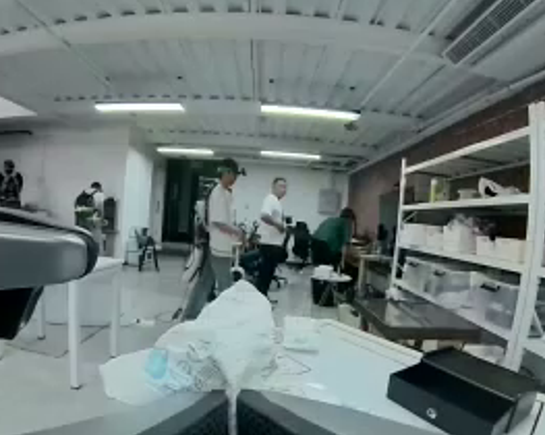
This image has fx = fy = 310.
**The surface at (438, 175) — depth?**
372.0 centimetres

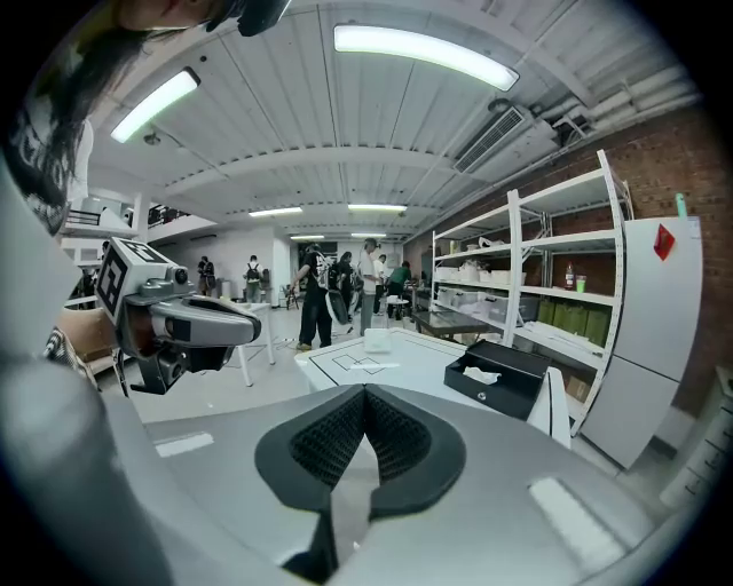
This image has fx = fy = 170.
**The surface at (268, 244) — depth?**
495.5 centimetres

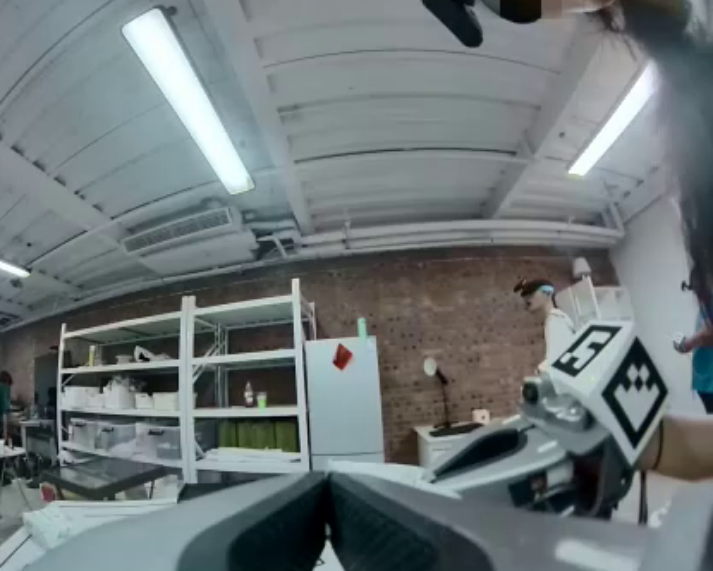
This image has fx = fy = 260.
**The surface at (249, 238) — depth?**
240.7 centimetres

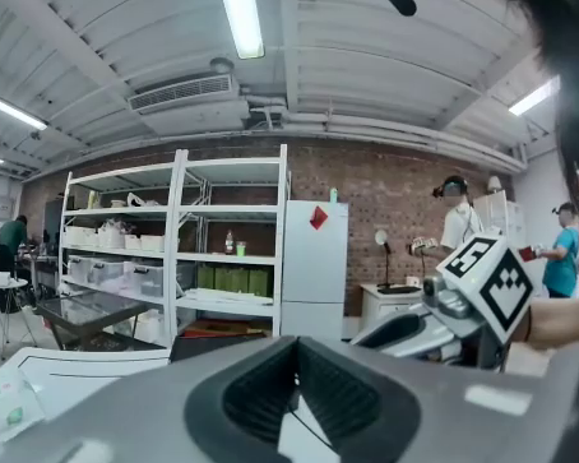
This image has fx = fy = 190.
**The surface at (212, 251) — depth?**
221.5 centimetres

